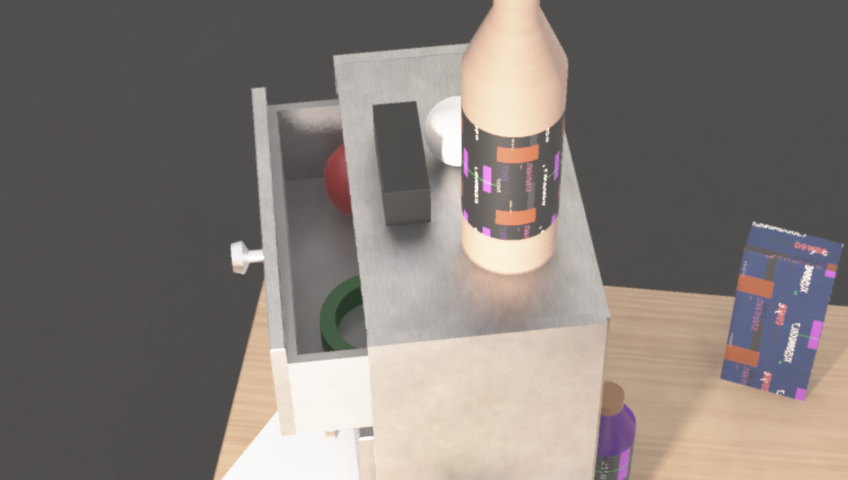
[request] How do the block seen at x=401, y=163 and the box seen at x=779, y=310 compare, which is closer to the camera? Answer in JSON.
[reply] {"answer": "block"}
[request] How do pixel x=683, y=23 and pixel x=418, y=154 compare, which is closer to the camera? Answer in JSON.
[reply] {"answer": "pixel x=418, y=154"}
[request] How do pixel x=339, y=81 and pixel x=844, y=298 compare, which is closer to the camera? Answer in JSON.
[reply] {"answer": "pixel x=339, y=81"}
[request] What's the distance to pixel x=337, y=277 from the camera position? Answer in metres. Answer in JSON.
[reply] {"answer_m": 1.48}
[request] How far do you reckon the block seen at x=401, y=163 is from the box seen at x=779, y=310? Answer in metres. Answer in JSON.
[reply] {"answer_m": 0.48}
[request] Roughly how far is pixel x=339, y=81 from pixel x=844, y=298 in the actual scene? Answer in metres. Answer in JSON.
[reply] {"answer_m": 1.46}
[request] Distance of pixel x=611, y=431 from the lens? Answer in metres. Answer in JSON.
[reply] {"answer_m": 1.56}
